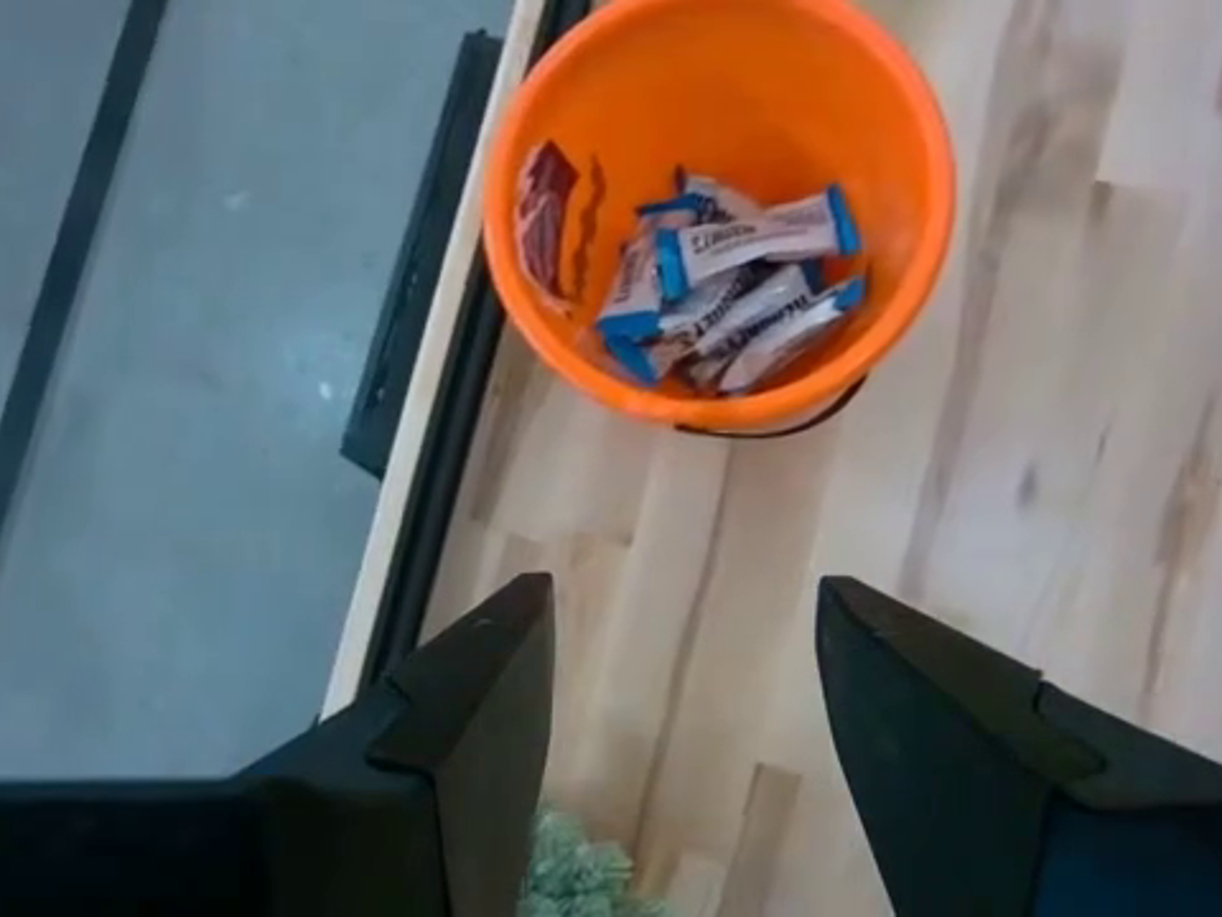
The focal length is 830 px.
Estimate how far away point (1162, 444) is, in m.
0.39
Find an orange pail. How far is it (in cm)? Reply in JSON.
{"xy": [767, 92], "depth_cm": 34.7}
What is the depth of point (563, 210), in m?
0.36
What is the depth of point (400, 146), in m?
1.37
